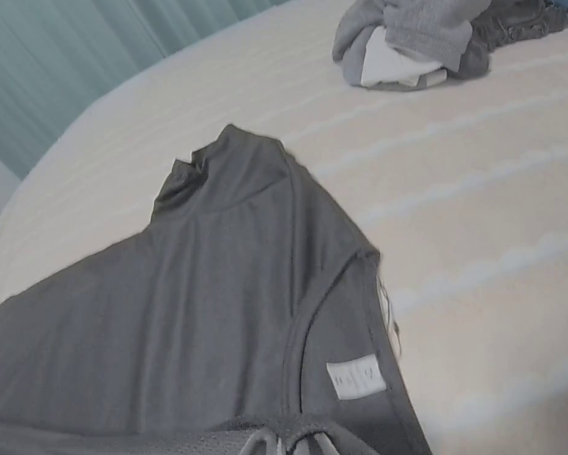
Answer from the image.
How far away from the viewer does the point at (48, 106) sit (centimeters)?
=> Around 167.5 cm.
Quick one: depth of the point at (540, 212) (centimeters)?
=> Around 18.8 cm.
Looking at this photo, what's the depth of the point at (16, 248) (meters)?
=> Around 0.562 m.
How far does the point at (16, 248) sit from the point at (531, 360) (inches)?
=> Around 32.9 in.
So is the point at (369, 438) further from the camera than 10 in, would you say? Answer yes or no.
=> No.
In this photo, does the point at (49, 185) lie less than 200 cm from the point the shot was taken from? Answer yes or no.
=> Yes.
